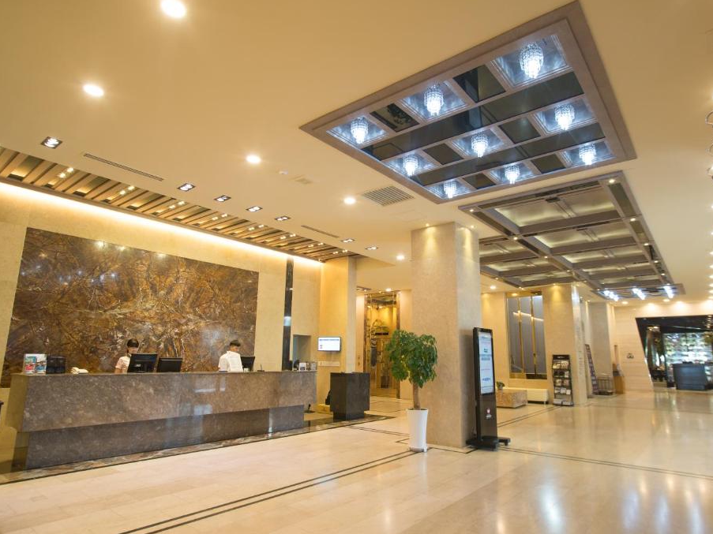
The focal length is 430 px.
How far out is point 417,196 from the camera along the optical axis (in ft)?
21.6

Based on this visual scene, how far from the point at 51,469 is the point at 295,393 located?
398 centimetres

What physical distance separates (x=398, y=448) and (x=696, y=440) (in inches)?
223

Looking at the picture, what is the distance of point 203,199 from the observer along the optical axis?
6.99 metres

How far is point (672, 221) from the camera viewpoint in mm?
7482

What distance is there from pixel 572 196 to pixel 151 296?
8313 millimetres

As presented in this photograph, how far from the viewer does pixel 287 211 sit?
7435mm

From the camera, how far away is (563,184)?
6.16 metres

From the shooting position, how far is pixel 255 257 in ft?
37.0

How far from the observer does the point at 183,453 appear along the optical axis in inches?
247

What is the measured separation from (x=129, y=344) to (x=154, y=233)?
2.80 m

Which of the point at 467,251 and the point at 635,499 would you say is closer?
the point at 635,499

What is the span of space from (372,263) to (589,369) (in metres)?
10.6

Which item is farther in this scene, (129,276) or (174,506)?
(129,276)

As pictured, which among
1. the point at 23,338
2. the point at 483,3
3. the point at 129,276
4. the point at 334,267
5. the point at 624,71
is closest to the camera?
the point at 483,3

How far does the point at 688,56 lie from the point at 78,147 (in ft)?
20.9

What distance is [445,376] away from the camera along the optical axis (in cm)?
729

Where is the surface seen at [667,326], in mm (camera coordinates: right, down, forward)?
(16619, 3205, 22988)

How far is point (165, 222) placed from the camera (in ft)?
30.9

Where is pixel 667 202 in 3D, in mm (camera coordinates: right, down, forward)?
(4779, -996, 6610)

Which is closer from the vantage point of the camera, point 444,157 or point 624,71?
point 624,71

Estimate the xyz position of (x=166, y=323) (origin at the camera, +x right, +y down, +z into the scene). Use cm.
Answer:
(-412, 121, 917)

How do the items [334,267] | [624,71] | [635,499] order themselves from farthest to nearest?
[334,267], [635,499], [624,71]
